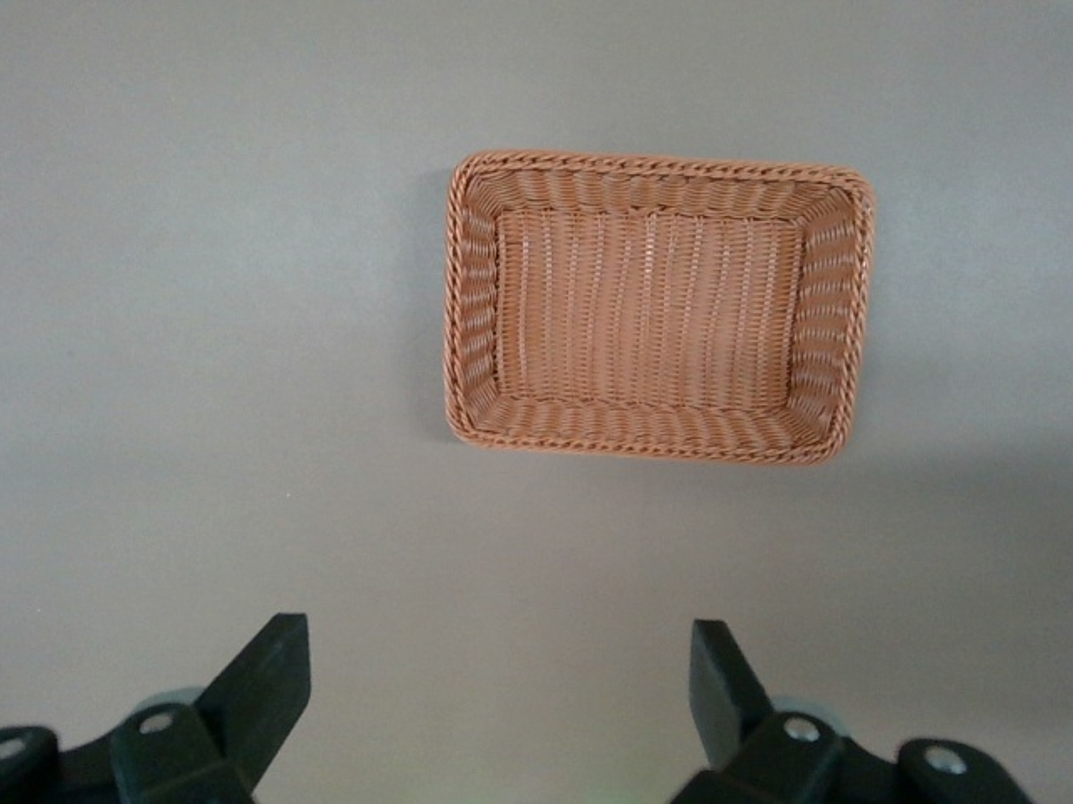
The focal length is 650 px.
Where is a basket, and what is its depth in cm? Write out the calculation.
Pixel: (649, 305)
Opposite edges: (447, 295), (863, 318)
Apparent size = sqrt((863 - 447)**2 + (318 - 295)**2) = 417 px
True size ~ 34.3 cm
Distance = focal length * true size / apparent size = 650 * 34.3 / 417 = 53.5 cm
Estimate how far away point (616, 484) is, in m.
0.626
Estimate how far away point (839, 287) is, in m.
0.542
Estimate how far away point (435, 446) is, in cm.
62.6
